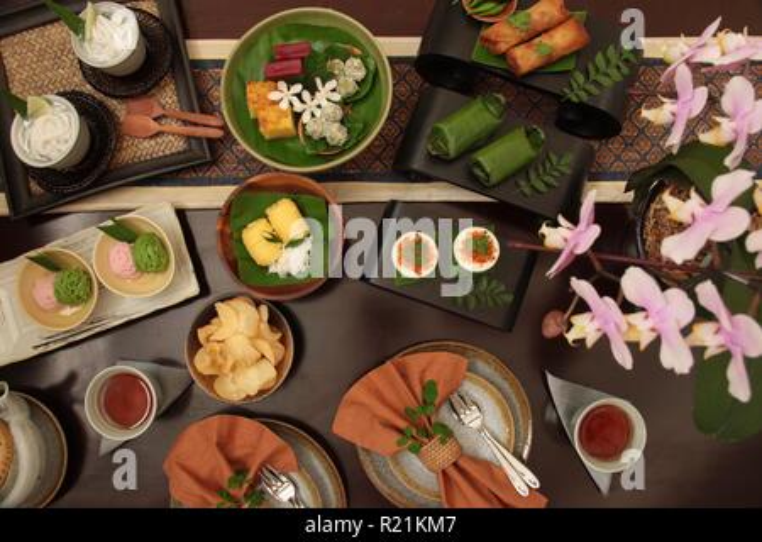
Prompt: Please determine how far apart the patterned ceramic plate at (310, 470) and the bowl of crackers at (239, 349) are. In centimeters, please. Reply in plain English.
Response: Straight-line distance, the patterned ceramic plate at (310, 470) to the bowl of crackers at (239, 349): 16.9 cm.

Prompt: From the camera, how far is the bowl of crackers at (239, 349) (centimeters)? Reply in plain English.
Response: Judging by eye, the bowl of crackers at (239, 349) is 109.2 cm from the camera.

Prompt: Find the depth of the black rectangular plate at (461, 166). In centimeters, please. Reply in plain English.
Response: The black rectangular plate at (461, 166) lies at roughly 111.3 cm from the camera.

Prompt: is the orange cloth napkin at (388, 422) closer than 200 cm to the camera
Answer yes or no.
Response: Yes.

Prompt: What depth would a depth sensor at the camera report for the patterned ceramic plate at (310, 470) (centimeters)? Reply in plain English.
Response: From the viewpoint of this photo, the patterned ceramic plate at (310, 470) is 113.9 cm away.

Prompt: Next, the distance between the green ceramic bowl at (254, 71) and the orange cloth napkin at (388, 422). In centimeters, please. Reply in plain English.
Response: The distance separating the green ceramic bowl at (254, 71) and the orange cloth napkin at (388, 422) is roughly 43.2 cm.

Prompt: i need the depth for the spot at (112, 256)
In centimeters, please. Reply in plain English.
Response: The camera is separated from the spot at (112, 256) by 113.6 cm.

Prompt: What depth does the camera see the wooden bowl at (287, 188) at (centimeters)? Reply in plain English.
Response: In this image, the depth of the wooden bowl at (287, 188) is roughly 113.0 cm.

